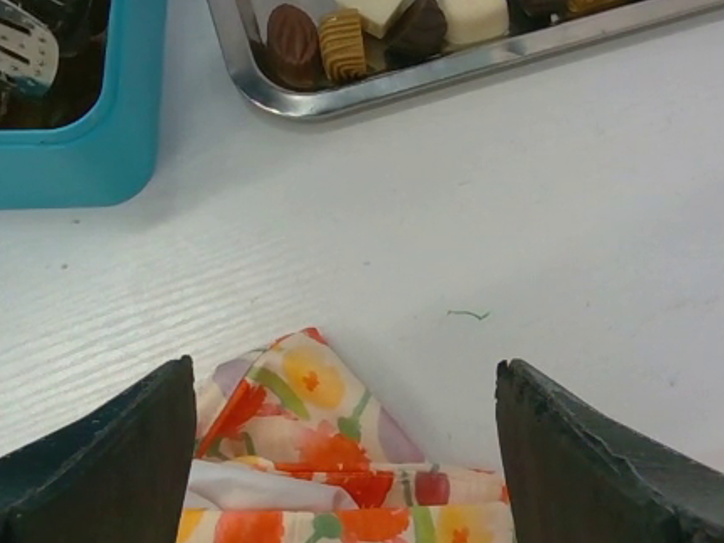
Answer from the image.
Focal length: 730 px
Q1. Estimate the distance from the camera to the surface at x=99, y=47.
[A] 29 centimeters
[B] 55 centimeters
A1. A

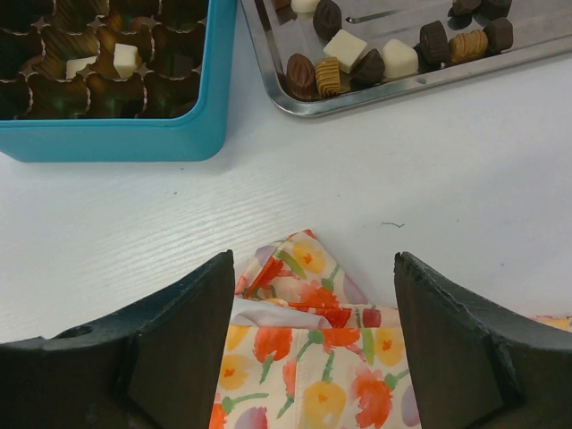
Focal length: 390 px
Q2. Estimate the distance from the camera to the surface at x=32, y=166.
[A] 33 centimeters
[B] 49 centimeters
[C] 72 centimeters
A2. A

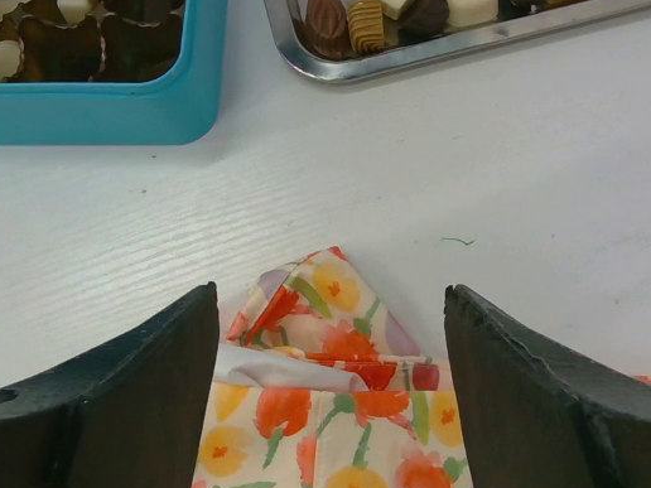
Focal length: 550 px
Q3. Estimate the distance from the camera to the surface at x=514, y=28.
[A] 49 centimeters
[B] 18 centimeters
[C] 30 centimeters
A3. C

